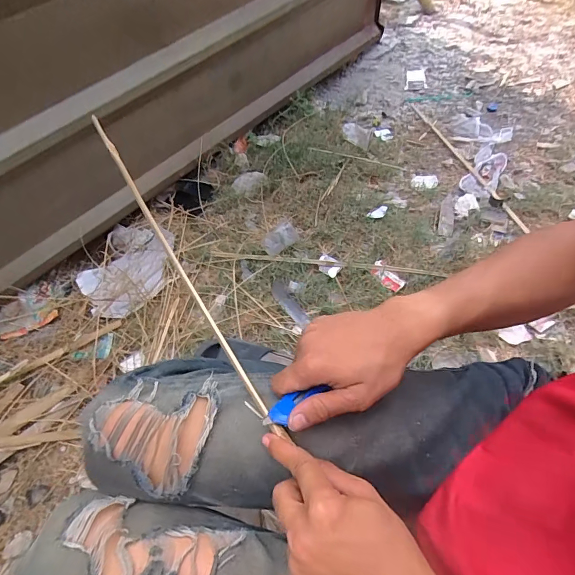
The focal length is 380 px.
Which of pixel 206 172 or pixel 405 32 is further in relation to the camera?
pixel 405 32

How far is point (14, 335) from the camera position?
0.911 meters

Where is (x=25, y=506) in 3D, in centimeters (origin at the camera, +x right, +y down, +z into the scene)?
(-49.8, 41.7, 71.6)

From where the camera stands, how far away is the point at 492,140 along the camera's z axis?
45.01 inches

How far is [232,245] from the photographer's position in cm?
100.3

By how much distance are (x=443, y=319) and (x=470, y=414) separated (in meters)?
0.108

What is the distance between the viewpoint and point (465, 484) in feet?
1.066

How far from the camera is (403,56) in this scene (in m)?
1.465

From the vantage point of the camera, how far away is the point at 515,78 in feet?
4.367

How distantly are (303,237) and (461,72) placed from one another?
38.19 inches

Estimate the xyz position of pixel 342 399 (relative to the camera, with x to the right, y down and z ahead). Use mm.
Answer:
(46, 94, 316)

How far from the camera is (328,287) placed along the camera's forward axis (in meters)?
0.912

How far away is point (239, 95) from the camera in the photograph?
1.272 metres

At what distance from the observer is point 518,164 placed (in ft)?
3.635

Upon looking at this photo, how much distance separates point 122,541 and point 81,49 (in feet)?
4.201

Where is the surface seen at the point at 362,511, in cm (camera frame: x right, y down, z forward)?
(5.2, 15.6, 26.1)

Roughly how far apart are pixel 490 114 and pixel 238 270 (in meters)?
0.982

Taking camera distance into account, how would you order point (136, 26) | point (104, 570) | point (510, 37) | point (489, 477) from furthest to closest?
point (510, 37), point (136, 26), point (489, 477), point (104, 570)

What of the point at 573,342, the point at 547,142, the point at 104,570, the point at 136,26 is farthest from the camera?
the point at 547,142

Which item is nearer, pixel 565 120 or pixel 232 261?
pixel 232 261

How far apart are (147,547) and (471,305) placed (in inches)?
13.62

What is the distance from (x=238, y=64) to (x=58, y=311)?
887mm
